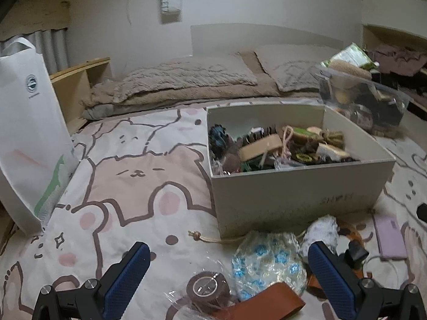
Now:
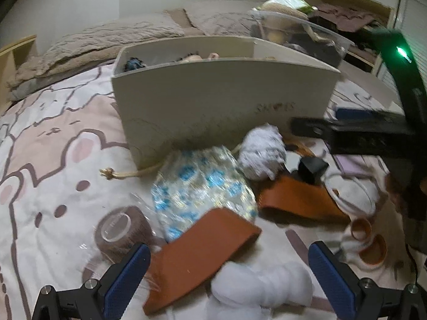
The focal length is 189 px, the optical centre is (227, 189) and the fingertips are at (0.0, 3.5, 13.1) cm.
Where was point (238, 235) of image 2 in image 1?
[289, 305]
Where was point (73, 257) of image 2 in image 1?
[160, 296]
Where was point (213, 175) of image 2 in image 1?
[280, 254]
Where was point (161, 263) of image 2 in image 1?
[233, 314]
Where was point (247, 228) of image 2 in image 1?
[296, 301]
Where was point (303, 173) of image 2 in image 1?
[348, 257]
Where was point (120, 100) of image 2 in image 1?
[218, 193]
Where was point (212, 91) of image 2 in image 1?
[290, 192]
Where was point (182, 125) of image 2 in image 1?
[262, 213]
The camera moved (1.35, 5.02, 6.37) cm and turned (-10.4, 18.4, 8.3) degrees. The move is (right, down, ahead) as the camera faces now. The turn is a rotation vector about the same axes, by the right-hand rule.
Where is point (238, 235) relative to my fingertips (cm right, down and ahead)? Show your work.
In image 1: (289, 305)
Lens distortion: too large to triangulate
Depth ≈ 12.9 cm
Right of the camera = (x - centre x) * depth / focal length = (238 - 227) * 12.9 / 189 = 0.8 cm
Down from the camera = (y - centre y) * depth / focal length = (235 - 189) * 12.9 / 189 = 3.1 cm
Offset = (right, down, depth) - fingertips = (0.8, 3.1, 12.9) - (0.0, 3.5, 13.1) = (0.8, -0.4, -0.2) cm
Would closing now pinch that exact spot? yes
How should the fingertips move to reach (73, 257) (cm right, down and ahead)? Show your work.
In image 1: (160, 296)
Lens distortion: too large to triangulate
Depth ≈ 11.8 cm
Right of the camera ≈ -13.9 cm
Down from the camera ≈ 6.2 cm
Offset = (right, down, depth) - fingertips = (-13.9, 6.2, 11.8) - (0.0, 3.5, 13.1) = (-13.9, 2.7, -1.3) cm
Would closing now pinch that exact spot? no
